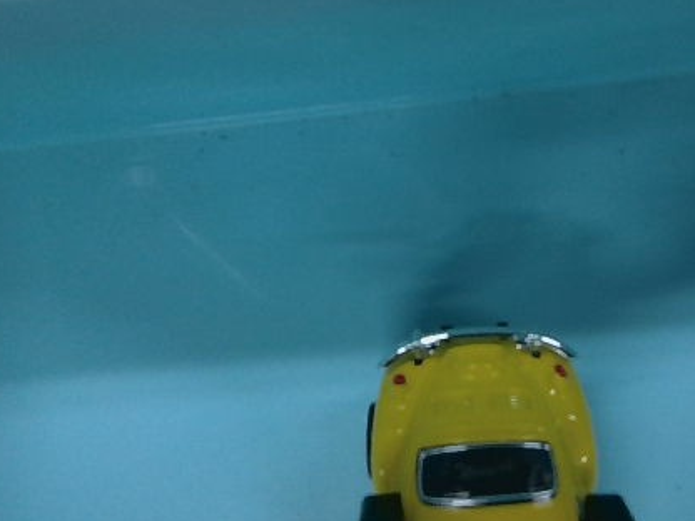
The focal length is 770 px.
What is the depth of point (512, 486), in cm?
14.8
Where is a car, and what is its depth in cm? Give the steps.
Position in the image: (481, 436)
Edge pixels: (398, 495), (590, 493)
Span in pixels = √((590 - 398)² + (495 - 493)²) = 192 px
True span ≈ 3.9 cm
Depth = focal length · true span / span in pixels = 770 · 3.9 / 192 = 15.6 cm
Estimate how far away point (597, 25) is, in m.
0.13
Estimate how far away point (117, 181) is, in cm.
19.2
